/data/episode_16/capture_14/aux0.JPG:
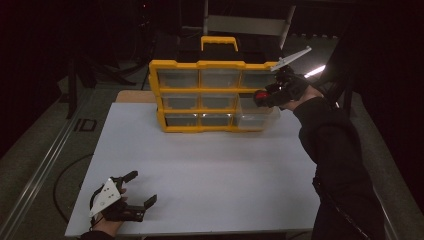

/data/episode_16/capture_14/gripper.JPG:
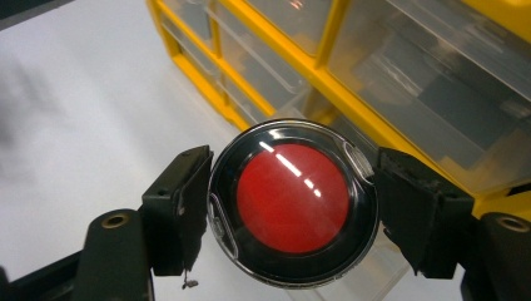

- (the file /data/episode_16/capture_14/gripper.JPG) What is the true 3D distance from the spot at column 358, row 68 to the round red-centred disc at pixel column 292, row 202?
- About 0.106 m.
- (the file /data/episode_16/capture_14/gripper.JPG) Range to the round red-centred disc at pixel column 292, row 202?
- About 0.080 m.
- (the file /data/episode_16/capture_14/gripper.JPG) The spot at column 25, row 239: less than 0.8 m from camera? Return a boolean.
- True
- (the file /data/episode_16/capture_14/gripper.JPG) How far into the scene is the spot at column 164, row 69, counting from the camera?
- About 0.433 m.
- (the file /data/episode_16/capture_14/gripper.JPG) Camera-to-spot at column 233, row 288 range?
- About 0.314 m.
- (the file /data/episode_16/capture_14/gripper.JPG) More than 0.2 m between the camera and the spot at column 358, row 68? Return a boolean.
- False
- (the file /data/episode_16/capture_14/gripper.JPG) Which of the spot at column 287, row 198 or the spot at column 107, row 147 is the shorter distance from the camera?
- The spot at column 287, row 198.
